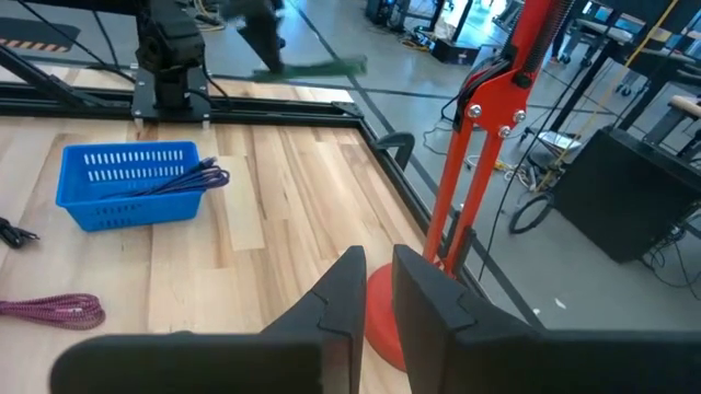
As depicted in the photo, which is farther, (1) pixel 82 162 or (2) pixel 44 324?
(1) pixel 82 162

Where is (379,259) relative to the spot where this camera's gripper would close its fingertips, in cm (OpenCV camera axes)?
(3.4, 6.9, 39.8)

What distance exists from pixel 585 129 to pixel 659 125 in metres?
1.101

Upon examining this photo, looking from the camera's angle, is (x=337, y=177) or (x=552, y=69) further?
(x=552, y=69)

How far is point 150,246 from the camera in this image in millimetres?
429

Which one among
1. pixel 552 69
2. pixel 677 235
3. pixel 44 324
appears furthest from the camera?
pixel 552 69

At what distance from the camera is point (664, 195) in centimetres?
188.6

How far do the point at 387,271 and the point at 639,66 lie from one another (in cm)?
269.8

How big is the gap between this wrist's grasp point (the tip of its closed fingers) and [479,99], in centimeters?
17.4

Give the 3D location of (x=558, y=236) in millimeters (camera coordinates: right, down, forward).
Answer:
(1286, 235, 2161)

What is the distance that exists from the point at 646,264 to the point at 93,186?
2781 millimetres

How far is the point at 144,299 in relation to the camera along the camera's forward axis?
37.9 centimetres

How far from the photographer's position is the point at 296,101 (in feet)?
2.535

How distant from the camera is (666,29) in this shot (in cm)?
203.3

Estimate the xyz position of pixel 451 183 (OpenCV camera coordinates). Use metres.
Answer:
(0.085, -0.013, 0.292)

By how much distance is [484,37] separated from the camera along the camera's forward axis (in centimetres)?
478.3

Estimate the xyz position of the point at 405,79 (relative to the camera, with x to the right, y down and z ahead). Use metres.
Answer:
(0.593, -1.231, 3.653)

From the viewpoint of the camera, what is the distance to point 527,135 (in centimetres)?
313.7

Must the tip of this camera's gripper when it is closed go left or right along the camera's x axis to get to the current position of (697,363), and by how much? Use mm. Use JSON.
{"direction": "right", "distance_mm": 25}

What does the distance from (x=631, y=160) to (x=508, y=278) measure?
102.8 centimetres

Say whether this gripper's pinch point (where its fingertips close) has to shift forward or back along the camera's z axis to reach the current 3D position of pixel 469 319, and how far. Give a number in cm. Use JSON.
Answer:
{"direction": "back", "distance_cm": 4.6}

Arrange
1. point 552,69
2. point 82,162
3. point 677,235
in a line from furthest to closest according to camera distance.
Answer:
point 552,69
point 677,235
point 82,162

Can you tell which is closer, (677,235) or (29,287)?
(29,287)

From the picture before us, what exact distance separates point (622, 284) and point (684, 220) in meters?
0.451

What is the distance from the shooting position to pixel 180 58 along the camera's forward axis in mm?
557

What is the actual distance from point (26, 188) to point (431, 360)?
1.866ft

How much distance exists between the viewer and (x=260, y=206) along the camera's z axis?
1.731 feet
